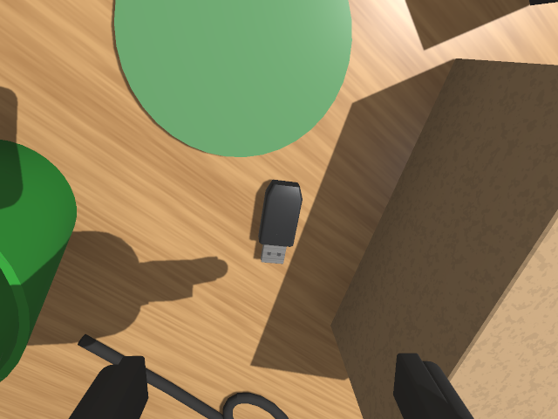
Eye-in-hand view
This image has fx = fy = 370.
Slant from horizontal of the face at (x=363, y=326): 90°
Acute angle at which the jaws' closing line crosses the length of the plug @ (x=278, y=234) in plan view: 81°
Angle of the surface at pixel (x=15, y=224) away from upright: 10°
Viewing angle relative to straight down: 25°
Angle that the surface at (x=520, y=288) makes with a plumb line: 90°
